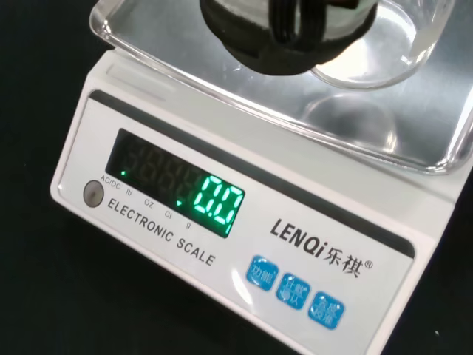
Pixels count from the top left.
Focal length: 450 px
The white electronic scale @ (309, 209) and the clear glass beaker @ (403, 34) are 89 millimeters apart.
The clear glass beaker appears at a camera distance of 203 millimeters.
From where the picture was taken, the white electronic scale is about 199 millimeters away.
